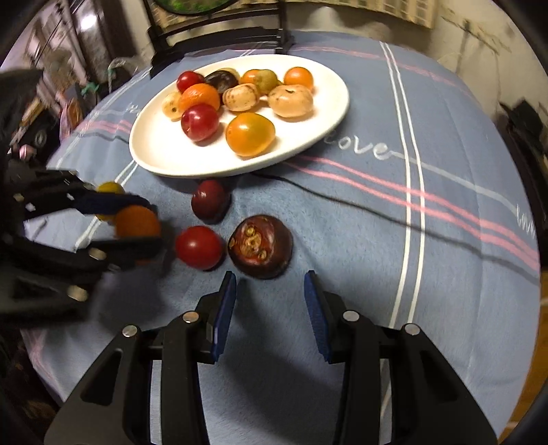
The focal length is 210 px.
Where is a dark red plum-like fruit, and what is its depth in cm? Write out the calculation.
Pixel: (209, 199)
Endpoints: (200, 219), (221, 183)
Apparent size = √((221 − 200)² + (219 − 183)²) = 42 px
Actual size ≈ 3.1 cm
Depth = focal length × actual size ÷ apparent size = 210 × 3.1 ÷ 42 = 15.5 cm
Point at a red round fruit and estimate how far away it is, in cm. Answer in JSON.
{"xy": [200, 246], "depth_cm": 12.5}
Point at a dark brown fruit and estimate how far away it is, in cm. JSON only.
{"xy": [261, 246], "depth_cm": 12.7}
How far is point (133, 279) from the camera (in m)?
0.144
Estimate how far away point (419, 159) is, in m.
0.159
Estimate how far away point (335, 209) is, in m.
0.152
